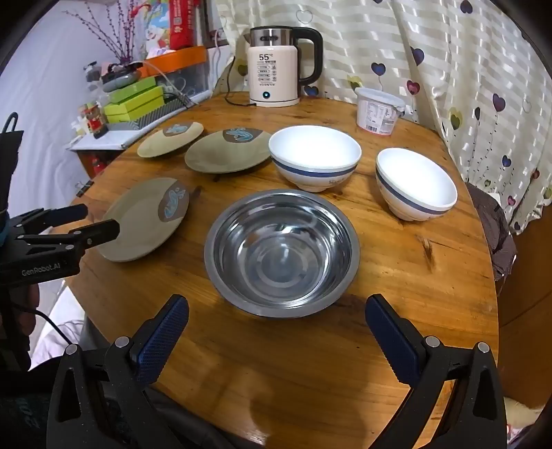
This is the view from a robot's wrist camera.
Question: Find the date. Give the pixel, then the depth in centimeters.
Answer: not visible

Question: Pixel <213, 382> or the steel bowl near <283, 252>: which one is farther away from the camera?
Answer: the steel bowl near <283, 252>

